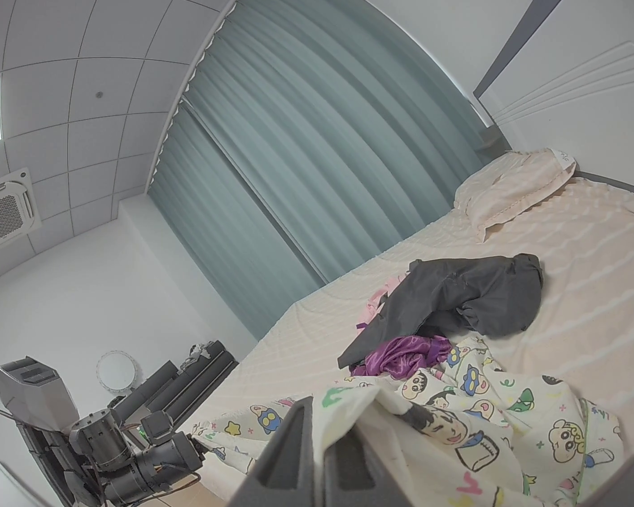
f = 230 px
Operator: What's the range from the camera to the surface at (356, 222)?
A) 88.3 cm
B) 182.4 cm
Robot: B
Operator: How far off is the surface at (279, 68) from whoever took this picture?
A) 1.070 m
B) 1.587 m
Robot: B
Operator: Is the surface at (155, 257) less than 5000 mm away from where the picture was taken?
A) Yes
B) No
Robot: A
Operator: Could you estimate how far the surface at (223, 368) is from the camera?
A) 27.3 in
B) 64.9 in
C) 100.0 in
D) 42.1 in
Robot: C
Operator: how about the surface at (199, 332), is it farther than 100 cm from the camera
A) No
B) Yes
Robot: B
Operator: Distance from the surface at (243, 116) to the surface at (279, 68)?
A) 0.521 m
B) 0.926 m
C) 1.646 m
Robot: A
